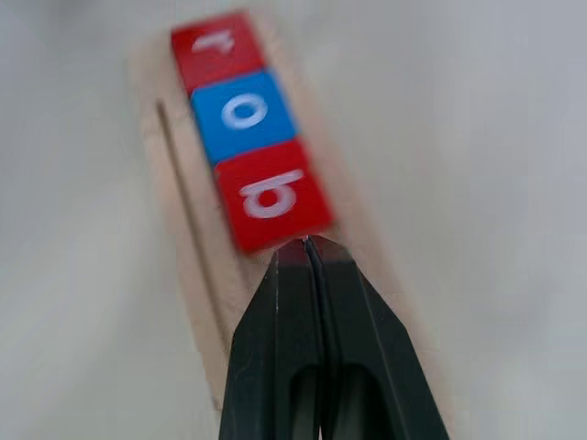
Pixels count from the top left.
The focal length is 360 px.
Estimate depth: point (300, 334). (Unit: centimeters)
around 6.2 centimeters
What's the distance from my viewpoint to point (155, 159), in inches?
around 5.0 inches
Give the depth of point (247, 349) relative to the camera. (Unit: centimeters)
around 6.1 centimeters
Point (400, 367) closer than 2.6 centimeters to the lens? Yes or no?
no
